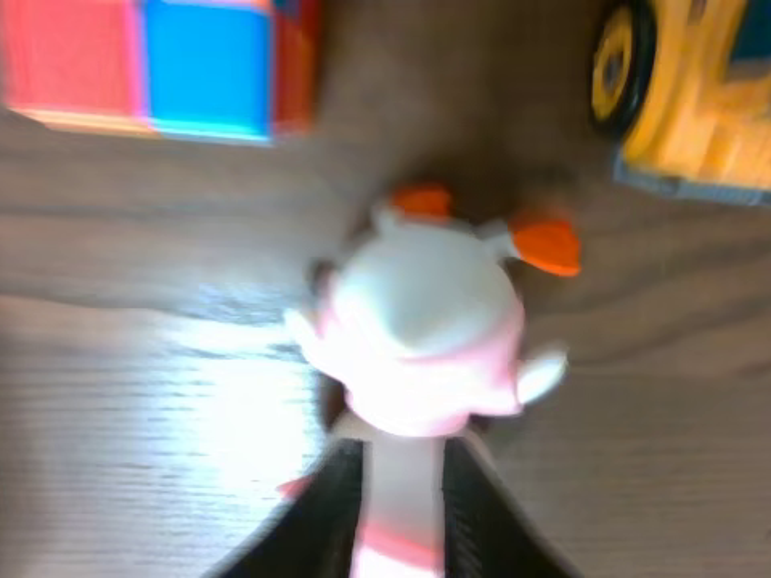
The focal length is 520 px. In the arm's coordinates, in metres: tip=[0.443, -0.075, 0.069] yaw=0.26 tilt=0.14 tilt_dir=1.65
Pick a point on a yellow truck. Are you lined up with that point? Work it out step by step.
Yellow truck: at (742, 81)
Where the gripper would land: (396, 391)
Error right in the picture ≈ 0.063 m
Error up in the picture ≈ 0.070 m
Picture right, in the arm's axes = (cos(yaw), sin(yaw)) = (cos(0.26), sin(0.26)) = (0.966, 0.257)
Picture up, in the arm's axes = (-sin(yaw), cos(yaw)) = (-0.257, 0.966)
Move = error right × picture right + error up × picture up = 0.063 × (0.966, 0.257) + 0.070 × (-0.257, 0.966) = (0.043, 0.084) m
Target = tip + move = (0.443, -0.075) + (0.043, 0.084) = (0.486, 0.009) m
Distance to move = √(0.043² + 0.084²) = 0.094 m
Lined up (within 0.02 m)? 0.094 ≥ 0.02, so no
